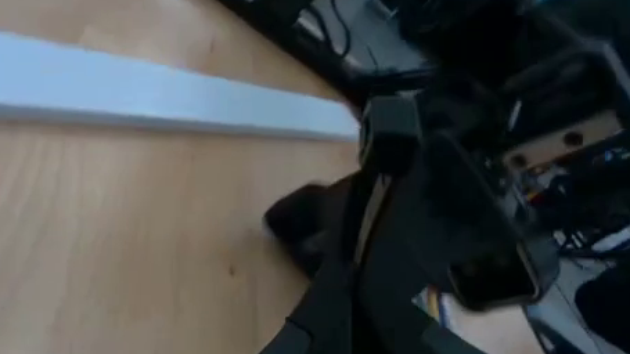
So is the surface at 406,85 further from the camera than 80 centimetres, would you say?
no
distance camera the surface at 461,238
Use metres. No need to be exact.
About 0.17 metres from the camera.
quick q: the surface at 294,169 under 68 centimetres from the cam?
yes
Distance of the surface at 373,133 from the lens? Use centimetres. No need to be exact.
Approximately 9 centimetres.
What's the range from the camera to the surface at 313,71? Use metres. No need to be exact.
0.54 metres, roughly.
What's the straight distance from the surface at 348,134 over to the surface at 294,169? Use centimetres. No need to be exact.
That's roughly 13 centimetres.
